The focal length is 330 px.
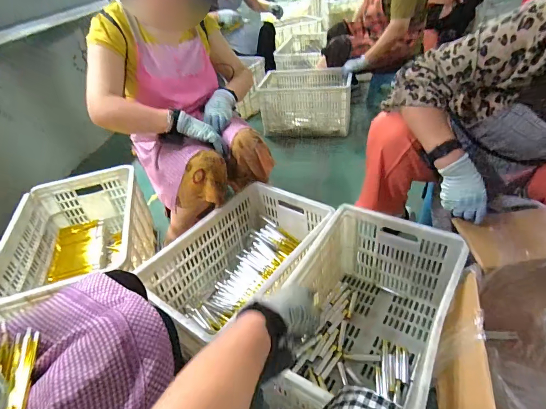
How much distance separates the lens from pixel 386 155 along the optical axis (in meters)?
0.763

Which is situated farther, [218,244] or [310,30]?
[310,30]

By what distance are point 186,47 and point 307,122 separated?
0.751 meters

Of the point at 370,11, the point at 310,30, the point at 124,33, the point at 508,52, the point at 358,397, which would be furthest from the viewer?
the point at 310,30

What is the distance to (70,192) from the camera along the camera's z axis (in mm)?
1106

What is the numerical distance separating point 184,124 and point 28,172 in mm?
1175

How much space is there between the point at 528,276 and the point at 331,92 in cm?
100.5

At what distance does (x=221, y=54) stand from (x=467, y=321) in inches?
38.81

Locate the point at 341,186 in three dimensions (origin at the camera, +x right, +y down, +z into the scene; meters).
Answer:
(0.333, -0.089, 1.641)

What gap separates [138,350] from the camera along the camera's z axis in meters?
0.449

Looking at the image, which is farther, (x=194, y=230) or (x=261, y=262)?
(x=261, y=262)

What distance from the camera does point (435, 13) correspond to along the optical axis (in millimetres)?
1871

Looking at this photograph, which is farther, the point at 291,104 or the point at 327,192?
the point at 327,192

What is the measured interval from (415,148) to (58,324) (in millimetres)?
734

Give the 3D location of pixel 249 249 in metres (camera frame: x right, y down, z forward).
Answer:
(-0.072, 0.139, 1.026)

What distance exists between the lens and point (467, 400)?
1.670 ft

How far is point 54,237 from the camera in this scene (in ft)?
3.650

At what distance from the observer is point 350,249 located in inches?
36.25

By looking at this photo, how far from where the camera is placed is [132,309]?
487 millimetres

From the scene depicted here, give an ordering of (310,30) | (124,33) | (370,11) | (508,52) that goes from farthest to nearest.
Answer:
(310,30) > (370,11) > (124,33) > (508,52)

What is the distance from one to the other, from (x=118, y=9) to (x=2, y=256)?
691 millimetres

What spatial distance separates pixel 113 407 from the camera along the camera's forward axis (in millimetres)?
419

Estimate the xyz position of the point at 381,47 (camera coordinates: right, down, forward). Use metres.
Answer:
(0.468, -0.673, 1.444)
